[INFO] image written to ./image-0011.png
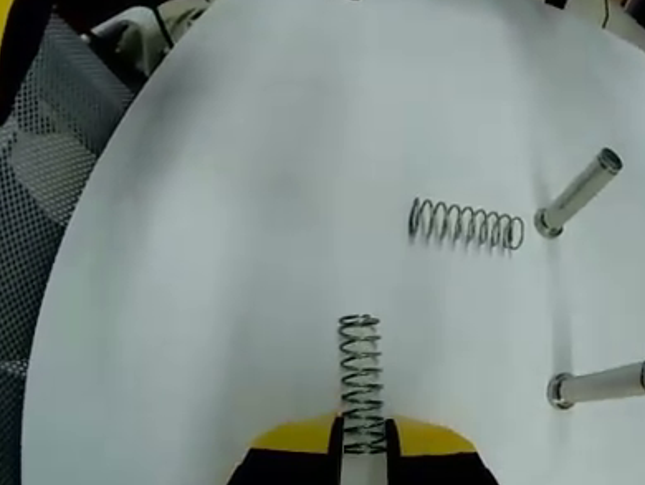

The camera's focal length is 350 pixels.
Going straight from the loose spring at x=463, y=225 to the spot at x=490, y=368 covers 67mm.
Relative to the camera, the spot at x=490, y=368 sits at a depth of 126mm.
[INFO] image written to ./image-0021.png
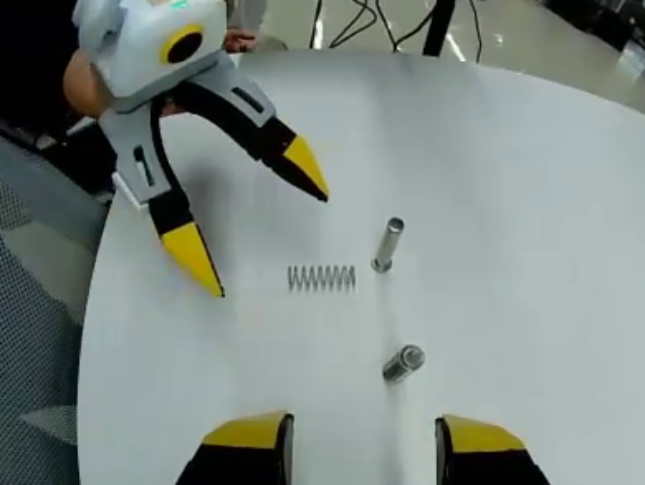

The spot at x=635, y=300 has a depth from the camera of 270mm.
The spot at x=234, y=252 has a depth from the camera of 288mm.
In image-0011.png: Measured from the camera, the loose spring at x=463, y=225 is 156mm away.
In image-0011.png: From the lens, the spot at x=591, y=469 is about 99mm away.
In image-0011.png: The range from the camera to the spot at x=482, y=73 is 211mm.
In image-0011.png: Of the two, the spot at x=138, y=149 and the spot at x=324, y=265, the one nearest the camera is the spot at x=324, y=265.
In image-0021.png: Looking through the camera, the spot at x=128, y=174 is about 178mm away.
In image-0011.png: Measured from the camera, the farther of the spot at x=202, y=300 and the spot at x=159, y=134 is the spot at x=159, y=134.
